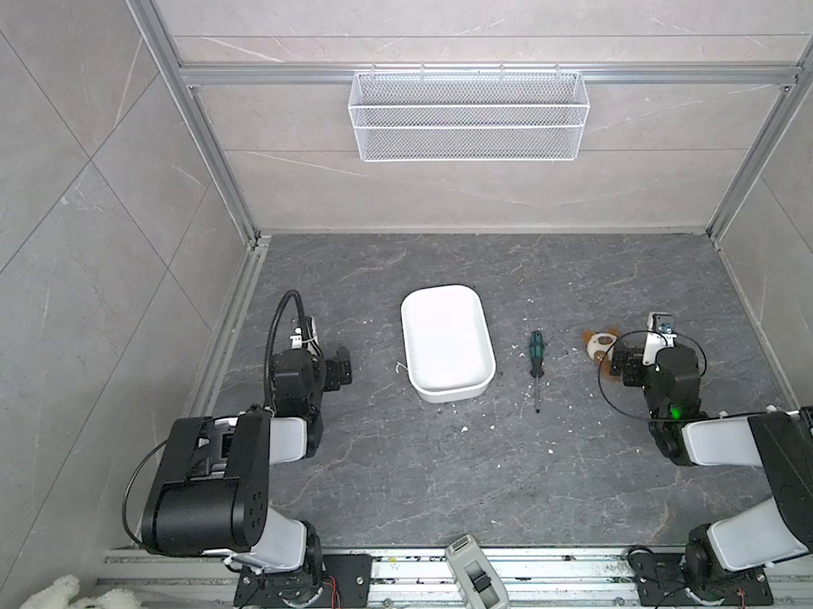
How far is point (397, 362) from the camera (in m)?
0.992
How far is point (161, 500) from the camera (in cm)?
44.9
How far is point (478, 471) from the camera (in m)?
0.861
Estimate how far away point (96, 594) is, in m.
0.607
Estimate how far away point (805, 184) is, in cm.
97.6
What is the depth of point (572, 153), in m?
0.966
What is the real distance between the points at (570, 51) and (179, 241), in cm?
84.6
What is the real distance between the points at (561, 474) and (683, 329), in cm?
42.8
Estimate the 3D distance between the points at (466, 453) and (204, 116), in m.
0.845
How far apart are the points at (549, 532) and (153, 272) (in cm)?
83.9
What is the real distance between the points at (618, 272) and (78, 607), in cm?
108.1
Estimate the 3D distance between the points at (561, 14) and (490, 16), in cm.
12.4
